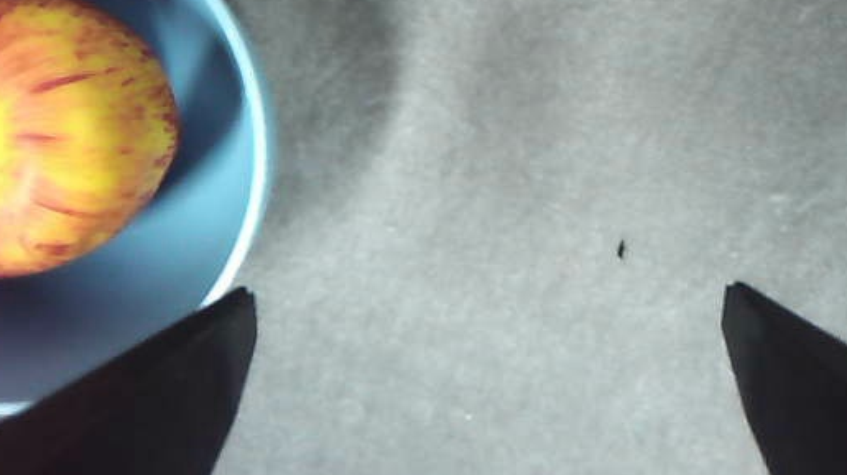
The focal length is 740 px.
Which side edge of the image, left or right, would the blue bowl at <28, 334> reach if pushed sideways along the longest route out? Right.
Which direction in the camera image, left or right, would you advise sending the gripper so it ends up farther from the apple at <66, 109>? Right.
